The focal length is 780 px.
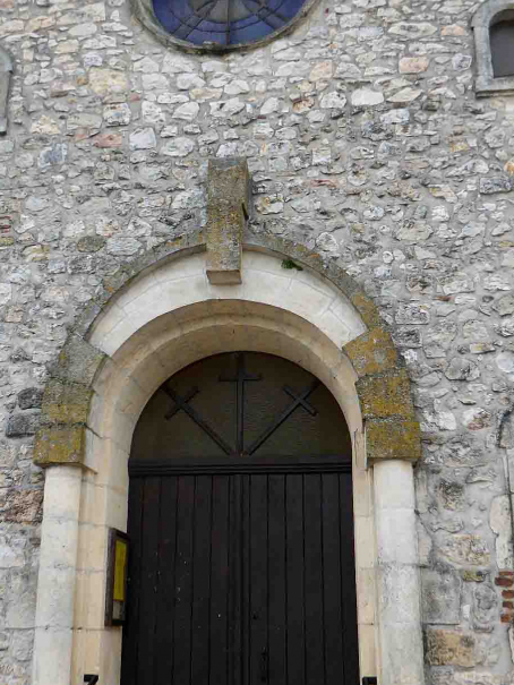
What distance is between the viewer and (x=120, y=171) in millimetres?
5761

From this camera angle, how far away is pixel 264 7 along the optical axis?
646cm

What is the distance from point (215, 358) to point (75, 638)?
2284 mm

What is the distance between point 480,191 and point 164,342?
2392 millimetres

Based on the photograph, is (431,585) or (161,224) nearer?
(431,585)

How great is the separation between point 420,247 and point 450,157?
709 millimetres

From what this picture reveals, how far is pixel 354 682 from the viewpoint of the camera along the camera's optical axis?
5.06 m

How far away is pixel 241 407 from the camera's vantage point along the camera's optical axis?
5.82m

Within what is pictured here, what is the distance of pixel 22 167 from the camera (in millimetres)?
5888

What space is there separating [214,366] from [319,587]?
1811mm

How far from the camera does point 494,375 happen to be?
16.4ft

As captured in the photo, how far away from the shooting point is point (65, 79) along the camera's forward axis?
6105mm

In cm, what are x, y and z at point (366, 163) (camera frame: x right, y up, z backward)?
(76, 123, -558)

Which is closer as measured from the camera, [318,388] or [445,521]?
[445,521]

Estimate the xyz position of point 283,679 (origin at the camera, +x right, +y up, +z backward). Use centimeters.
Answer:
(18, -227, -512)

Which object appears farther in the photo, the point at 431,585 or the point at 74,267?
the point at 74,267

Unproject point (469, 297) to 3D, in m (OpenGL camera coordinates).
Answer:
(1.38, 0.29, -5.19)

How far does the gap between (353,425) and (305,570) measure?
1.06 meters

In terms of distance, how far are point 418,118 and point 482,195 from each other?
738 millimetres

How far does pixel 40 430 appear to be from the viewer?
5.00m

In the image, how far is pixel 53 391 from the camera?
5092mm
